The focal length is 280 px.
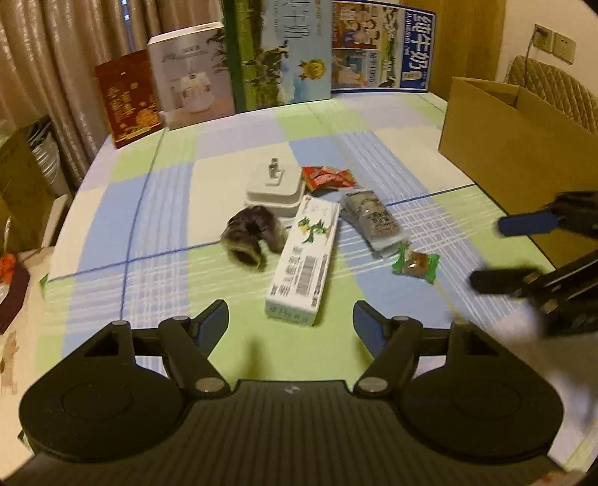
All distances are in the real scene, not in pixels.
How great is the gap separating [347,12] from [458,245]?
0.502 metres

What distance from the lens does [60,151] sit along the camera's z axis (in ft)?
3.375

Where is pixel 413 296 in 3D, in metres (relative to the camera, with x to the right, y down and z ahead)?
(0.106, 0.052, 0.225)

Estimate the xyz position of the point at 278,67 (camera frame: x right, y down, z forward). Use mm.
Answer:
(-25, -317, 453)

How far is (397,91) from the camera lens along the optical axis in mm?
581

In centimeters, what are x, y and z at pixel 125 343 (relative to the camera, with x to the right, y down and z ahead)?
(-5.2, 3.3, 7.2)

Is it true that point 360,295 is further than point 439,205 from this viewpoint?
No

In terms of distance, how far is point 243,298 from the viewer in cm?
23.3

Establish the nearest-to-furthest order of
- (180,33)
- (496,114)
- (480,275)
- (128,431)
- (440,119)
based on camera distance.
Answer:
1. (128,431)
2. (480,275)
3. (496,114)
4. (180,33)
5. (440,119)

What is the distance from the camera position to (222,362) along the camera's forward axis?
19.3cm

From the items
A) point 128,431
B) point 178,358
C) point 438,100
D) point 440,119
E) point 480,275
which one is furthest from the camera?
point 438,100

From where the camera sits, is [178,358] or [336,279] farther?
[336,279]

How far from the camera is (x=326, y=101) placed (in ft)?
1.728

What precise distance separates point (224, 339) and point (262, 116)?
41.0 cm

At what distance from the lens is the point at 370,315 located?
11.5 cm

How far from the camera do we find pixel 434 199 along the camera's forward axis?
0.313 m

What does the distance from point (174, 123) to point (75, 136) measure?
3.724 feet

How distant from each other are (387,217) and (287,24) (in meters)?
0.396

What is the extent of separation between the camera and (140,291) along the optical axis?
0.785ft

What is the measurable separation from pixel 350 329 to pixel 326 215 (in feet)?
0.360

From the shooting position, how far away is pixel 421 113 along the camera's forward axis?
19.44 inches

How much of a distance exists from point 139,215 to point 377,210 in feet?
0.922

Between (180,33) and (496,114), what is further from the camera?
(180,33)
